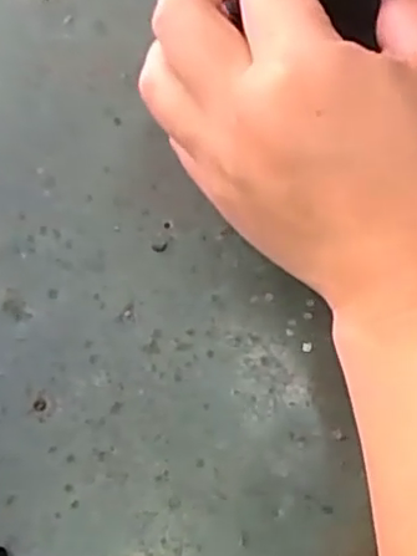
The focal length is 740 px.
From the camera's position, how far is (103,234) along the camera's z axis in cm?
33.4

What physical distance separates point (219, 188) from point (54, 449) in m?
0.131

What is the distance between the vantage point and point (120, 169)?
1.128ft

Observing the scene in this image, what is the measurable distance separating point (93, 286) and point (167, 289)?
0.106 feet

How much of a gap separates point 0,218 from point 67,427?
100 mm

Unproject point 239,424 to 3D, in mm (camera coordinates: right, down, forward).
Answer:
(13, 62, 310)

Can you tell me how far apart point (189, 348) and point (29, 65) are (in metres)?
0.158

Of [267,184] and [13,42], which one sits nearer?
[267,184]

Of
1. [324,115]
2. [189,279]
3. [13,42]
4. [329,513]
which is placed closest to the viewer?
[324,115]

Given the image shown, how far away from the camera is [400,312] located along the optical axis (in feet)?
0.769

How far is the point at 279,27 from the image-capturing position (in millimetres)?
235

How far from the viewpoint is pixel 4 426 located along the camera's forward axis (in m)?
0.309

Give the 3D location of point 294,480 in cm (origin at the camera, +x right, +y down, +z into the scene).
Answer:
(3.5, 8.4, 30.1)

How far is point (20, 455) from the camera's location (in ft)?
1.004

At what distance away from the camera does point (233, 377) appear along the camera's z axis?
0.316 meters

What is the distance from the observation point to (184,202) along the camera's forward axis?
1.102ft

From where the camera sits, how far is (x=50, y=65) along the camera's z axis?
1.177 ft

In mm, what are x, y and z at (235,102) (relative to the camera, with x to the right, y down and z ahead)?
(9, -56, 237)

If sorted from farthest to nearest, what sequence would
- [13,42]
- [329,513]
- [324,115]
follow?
[13,42]
[329,513]
[324,115]

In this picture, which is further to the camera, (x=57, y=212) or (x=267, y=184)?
(x=57, y=212)

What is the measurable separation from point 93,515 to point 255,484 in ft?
0.221

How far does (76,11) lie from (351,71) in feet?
0.617

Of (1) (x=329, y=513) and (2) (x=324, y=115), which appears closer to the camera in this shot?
(2) (x=324, y=115)
